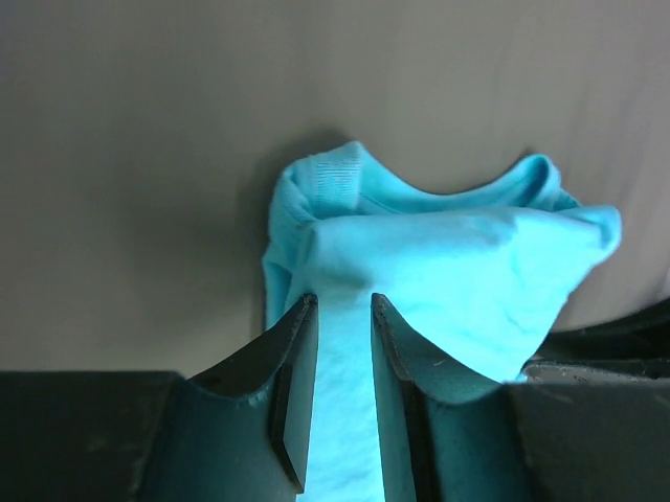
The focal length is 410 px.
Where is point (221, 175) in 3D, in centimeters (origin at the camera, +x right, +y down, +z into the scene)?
(-3.8, -2.4, 13.0)

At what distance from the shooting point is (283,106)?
0.445 ft

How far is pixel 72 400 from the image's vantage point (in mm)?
33

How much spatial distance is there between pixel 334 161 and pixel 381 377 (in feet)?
0.233

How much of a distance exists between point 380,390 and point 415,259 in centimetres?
6.6

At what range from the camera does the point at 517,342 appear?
27.4 cm

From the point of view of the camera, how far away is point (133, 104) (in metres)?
0.108

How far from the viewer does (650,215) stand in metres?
0.477

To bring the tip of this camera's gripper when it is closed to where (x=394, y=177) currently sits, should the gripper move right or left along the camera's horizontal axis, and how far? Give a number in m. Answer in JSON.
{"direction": "right", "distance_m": 0.022}

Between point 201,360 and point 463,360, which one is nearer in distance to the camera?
point 201,360

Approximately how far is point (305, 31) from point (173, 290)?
0.094 meters

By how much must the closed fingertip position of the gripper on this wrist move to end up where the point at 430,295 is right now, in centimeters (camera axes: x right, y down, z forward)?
(4.1, 0.1, 4.1)

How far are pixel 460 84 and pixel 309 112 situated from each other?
0.280 feet

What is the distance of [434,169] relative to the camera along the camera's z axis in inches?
7.75

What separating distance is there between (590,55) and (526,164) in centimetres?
8.9

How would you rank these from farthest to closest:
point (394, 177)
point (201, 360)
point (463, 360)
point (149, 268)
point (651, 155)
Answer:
point (651, 155)
point (463, 360)
point (394, 177)
point (201, 360)
point (149, 268)

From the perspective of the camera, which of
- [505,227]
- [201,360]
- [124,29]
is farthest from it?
[505,227]

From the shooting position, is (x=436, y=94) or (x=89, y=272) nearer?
(x=89, y=272)

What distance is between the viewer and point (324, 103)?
0.476 feet

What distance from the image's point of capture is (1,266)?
3.99 inches

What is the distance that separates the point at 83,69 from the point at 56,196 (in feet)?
0.106

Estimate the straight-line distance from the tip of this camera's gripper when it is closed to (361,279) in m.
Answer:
0.012

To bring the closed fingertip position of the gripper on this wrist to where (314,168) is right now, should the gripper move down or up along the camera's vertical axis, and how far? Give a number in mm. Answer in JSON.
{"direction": "up", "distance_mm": 47}

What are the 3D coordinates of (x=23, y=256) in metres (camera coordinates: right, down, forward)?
(-0.081, 0.001, 0.104)

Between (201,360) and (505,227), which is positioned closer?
(201,360)

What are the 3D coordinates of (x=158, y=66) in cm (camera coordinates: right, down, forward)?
(-4.9, -5.0, 10.9)

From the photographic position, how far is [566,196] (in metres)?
0.270
